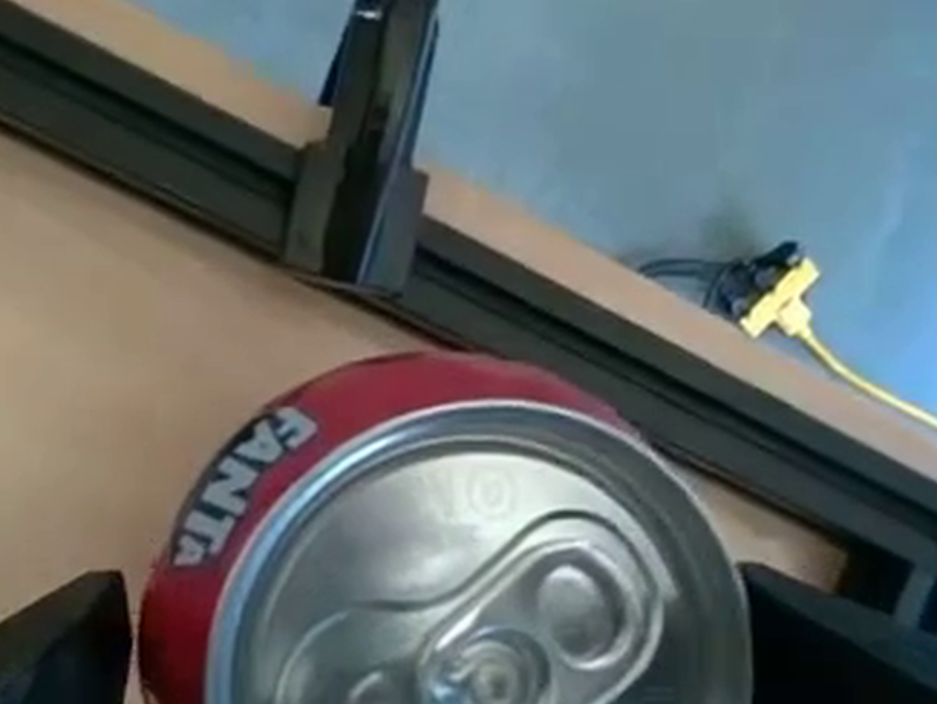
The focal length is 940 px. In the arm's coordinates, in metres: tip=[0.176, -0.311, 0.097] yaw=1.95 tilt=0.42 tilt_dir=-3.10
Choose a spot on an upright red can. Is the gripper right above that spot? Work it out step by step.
Upright red can: pixel (428, 653)
Going straight down, the gripper lands at: (426, 623)
Gap right in the picture ≈ -0.005 m
Gap up in the picture ≈ 0.000 m
Picture right, in the arm's axes = (cos(yaw), sin(yaw)) = (cos(1.95), sin(1.95)) = (-0.370, 0.929)
Picture up, in the arm's axes = (-sin(yaw), cos(yaw)) = (-0.929, -0.370)
Move = gap right × picture right + gap up × picture up = -0.005 × (-0.370, 0.929) + 0.000 × (-0.929, -0.370) = (0.002, -0.005) m
Goal = tip + move = (0.176, -0.311) + (0.002, -0.005) = (0.178, -0.316) m
Length of the move = √(0.002² + (-0.005)²) = 0.005 m
Lined up (within 0.02 m)? 0.005 < 0.02, so yes
